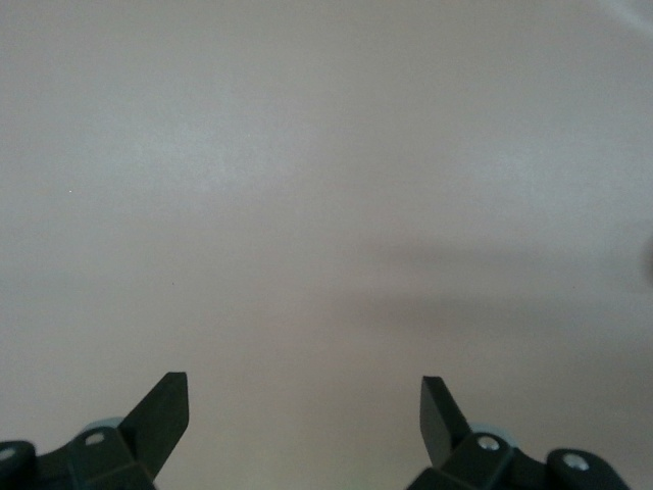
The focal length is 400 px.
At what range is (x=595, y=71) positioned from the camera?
588 millimetres

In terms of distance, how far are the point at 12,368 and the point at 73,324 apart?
12.5 cm

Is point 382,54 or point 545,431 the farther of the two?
point 545,431

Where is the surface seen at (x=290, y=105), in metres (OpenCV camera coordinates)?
(-0.059, -0.214, 0.588)

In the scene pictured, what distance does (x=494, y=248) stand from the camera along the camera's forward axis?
618mm

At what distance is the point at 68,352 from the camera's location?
628mm

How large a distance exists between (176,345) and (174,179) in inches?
10.32

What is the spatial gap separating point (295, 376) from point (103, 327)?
31.5 cm

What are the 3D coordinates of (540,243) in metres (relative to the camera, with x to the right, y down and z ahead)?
(0.331, -0.009, 0.618)

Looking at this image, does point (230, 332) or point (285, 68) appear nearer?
point (285, 68)

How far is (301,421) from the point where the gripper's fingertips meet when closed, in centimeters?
53.1

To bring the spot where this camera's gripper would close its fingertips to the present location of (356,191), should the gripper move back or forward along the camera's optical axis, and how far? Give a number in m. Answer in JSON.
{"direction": "forward", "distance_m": 0.440}

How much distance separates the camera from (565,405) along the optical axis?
64.8 centimetres

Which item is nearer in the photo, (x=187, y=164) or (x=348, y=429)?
(x=187, y=164)

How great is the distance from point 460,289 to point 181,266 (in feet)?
1.443

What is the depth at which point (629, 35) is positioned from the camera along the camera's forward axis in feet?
1.907

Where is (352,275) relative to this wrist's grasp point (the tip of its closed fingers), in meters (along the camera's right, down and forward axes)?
(0.046, -0.022, 0.455)

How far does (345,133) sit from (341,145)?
1.9cm

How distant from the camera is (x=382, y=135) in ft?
1.953

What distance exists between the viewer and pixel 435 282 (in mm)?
622

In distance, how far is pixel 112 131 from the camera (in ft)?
1.934

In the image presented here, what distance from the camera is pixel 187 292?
0.619 metres

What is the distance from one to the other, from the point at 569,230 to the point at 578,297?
110 mm

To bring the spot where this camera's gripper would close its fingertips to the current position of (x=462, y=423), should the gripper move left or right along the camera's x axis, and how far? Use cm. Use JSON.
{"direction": "right", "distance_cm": 5.0}

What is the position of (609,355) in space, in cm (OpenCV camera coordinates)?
(45.7, 17.4, 64.0)
